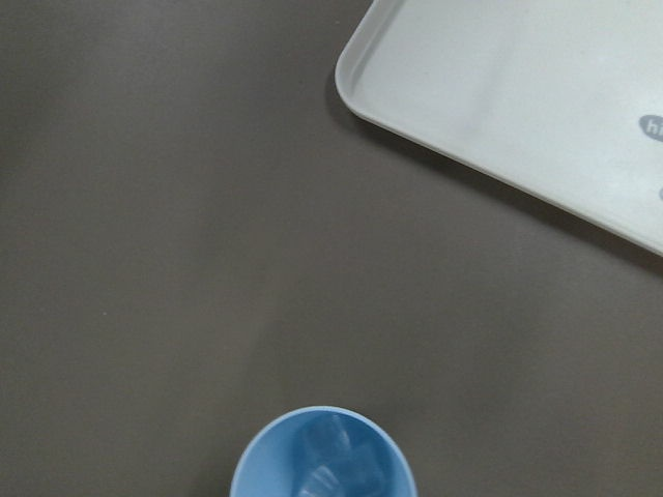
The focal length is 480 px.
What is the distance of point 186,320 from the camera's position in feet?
0.994

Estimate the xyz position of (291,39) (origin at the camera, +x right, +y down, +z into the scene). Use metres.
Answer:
(-0.029, -0.148, 0.342)

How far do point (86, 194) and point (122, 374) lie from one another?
0.127 meters

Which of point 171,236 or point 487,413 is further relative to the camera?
point 171,236

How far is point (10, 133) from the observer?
35.0 cm

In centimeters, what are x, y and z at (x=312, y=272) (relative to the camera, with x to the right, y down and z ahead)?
(-1.3, 1.6, 30.1)

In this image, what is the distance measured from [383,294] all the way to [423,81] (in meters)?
0.146

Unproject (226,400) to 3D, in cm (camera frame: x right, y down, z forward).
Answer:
(-6.4, 9.3, 28.9)

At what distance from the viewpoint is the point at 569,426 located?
265mm

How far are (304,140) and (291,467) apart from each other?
0.201 metres

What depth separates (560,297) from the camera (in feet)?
0.924

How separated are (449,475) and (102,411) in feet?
0.692

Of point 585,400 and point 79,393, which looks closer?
point 585,400

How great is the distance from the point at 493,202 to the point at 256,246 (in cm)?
15.3

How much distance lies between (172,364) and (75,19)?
0.276m

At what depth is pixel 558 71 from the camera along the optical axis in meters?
0.313

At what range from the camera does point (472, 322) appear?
28.4 cm

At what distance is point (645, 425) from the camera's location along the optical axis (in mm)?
261

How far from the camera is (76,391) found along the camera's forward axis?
0.984 ft

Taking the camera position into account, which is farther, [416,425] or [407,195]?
[407,195]

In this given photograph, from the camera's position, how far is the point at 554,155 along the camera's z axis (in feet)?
0.985
